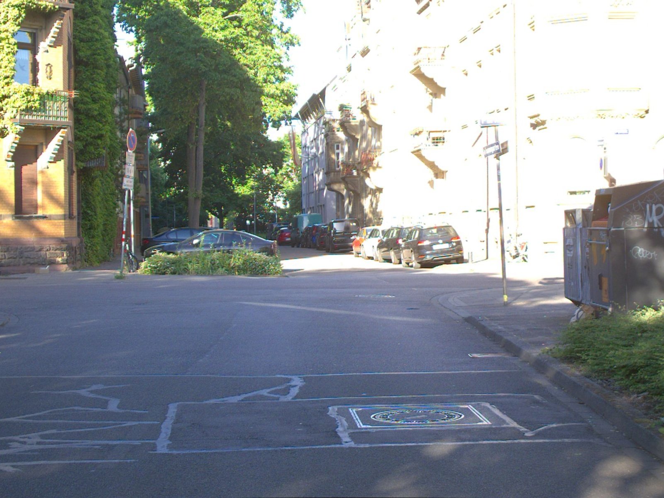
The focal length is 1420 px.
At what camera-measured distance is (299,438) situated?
10128 mm

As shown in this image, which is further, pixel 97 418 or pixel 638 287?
pixel 638 287

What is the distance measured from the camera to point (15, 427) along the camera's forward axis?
10853 millimetres

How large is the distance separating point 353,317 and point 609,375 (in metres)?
9.21

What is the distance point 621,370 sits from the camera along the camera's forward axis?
12353mm

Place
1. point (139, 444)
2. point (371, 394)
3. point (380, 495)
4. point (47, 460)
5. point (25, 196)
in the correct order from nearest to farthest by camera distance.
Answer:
point (380, 495)
point (47, 460)
point (139, 444)
point (371, 394)
point (25, 196)

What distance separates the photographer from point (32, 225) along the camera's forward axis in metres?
41.4

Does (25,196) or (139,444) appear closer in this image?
(139,444)

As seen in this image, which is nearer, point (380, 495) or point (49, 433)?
point (380, 495)

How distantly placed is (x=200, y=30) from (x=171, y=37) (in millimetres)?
3800

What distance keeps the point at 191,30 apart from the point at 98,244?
15581 millimetres

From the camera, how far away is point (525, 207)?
4849cm

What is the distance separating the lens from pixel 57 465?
912cm

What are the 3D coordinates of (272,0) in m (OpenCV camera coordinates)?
(-2.58, -10.73, 61.81)

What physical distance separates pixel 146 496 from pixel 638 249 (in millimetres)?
8726

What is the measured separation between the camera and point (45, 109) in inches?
1607

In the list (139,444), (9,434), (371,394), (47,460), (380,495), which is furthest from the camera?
(371,394)

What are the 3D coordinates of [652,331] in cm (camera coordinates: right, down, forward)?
(290, 74, 1284)

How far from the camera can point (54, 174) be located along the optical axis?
42010 mm

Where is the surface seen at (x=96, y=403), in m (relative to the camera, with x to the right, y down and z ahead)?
(-2.02, 1.32, 12.21)

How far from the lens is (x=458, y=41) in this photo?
59.9 m

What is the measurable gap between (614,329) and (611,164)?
27030 millimetres

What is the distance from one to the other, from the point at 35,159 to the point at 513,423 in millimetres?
32752
